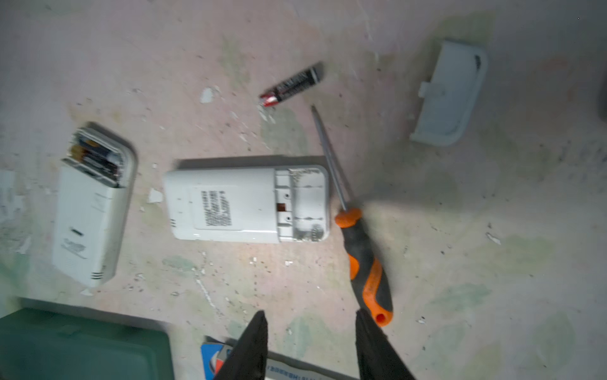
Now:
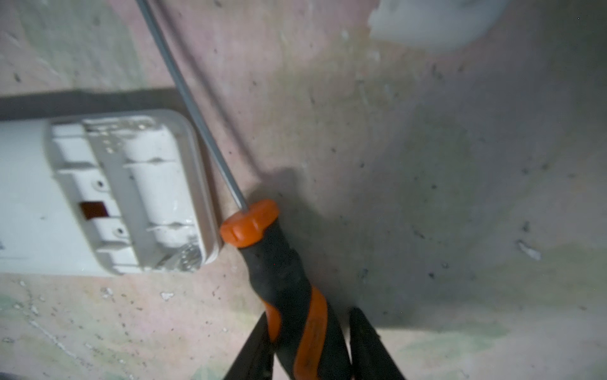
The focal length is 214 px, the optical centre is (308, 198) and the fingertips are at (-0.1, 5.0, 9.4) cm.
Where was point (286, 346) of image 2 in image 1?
[359, 280]
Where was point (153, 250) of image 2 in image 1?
[295, 231]
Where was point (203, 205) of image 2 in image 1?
[326, 209]
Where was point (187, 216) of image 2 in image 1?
[318, 214]
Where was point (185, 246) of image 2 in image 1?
[312, 230]
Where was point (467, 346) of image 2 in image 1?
[467, 302]
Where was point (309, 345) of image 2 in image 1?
[372, 280]
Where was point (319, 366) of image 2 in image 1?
[376, 292]
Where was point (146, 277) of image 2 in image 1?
[280, 250]
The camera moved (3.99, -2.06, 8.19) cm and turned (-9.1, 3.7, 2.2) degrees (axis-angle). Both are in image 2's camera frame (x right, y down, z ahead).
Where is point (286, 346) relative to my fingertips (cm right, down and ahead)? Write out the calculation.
In image 1: (359, 280)
Lens distortion: small
With the camera's turn undone = (359, 280) rotated by (9.1, -3.7, -2.2) degrees = (345, 241)
Shift in y = 241 - 346 = -105 px
Pixels from centre = 241 - 198 = 43 px
Depth = (focal length * move down - pixels from centre * move ahead) / shift = (214 * (-2.06) - 43 * 8.19) / (-105) = (-440.84 - 352.17) / (-105) = -793.01 / (-105) = 7.6 cm
Right of the camera ≈ -0.8 cm
Down from the camera ≈ 4.9 cm
From the fingertips = (right, down, depth) - fingertips = (-0.8, 4.9, 7.6) - (-0.1, 5.0, 9.4) = (-0.7, -0.1, -1.8) cm
Is that point where the fingertips would close? maybe
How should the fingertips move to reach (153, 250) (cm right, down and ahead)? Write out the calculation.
In image 1: (295, 231)
Lens distortion: small
With the camera's turn undone = (295, 231) rotated by (9.1, -3.7, -2.2) degrees = (282, 198)
Shift in x = 282 - 153 = 129 px
Pixels from centre = 282 - 308 = -26 px
Depth = (focal length * move right - pixels from centre * move ahead) / shift = (214 * 3.99 - (-26) * 8.19) / 129 = (853.86 - (-212.94)) / 129 = 1066.8 / 129 = 8.3 cm
Right of the camera = (x - centre x) * depth / focal length = (153 - 308) * 8.3 / 214 = -6.0 cm
Down from the camera = (y - centre y) * depth / focal length = (250 - 198) * 8.3 / 214 = 2.0 cm
From the fingertips = (right, down, depth) - fingertips = (-6.0, 2.0, 8.3) - (-0.1, 5.0, 9.4) = (-5.9, -3.0, -1.1) cm
Is that point where the fingertips would close? no
